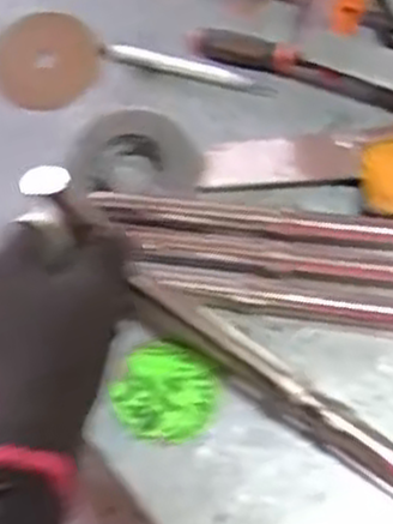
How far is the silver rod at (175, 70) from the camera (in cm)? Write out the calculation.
Endpoints: (102, 51), (268, 88)
Real span ≈ 12.5 cm
Span in pixels = sqrt((268 - 102)^2 + (88 - 51)^2) = 170 px
Focal length ≈ 960 px
Distance from the camera = focal length * real span / span in pixels = 960 * 12.5 / 170 = 70.6 cm
